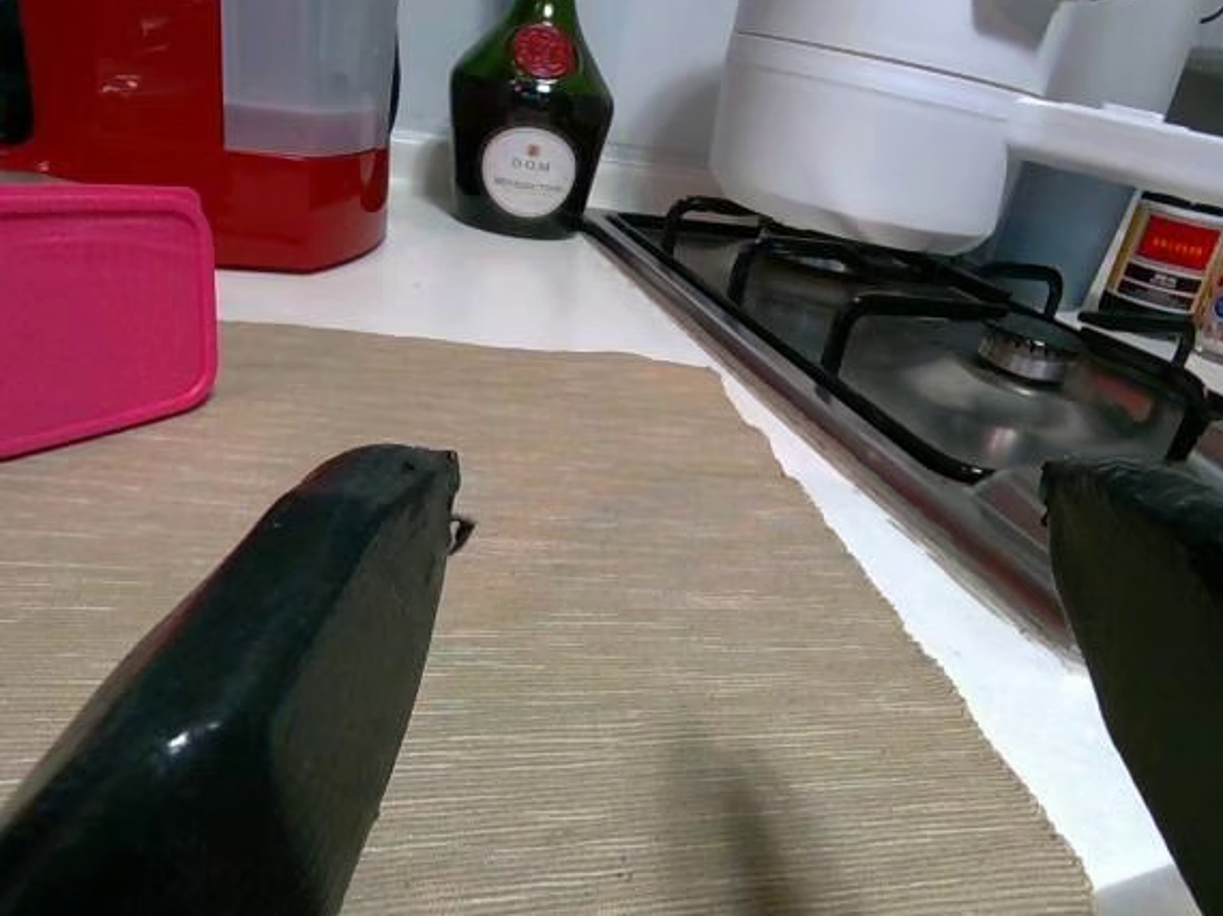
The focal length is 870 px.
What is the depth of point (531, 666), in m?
0.181
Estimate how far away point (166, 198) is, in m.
0.231
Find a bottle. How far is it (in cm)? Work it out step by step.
Position in the image: (531, 106)
Opposite edges: (458, 62), (593, 62)
Span in the image = 593 - 458 = 135 px
True span: about 8.2 cm
Distance = focal length * true span / span in the image = 870 * 8.2 / 135 = 52.8 cm
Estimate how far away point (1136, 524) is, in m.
0.082
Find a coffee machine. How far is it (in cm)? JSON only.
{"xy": [207, 26], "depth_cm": 34.7}
